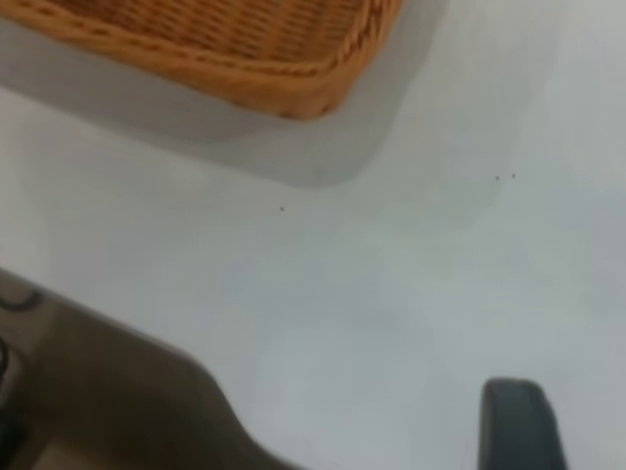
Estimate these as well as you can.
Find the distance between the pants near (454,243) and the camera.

can't see any pants

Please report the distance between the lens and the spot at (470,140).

~18.5 in

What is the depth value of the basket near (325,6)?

~19.1 in

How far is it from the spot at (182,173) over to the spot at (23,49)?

~4.5 in

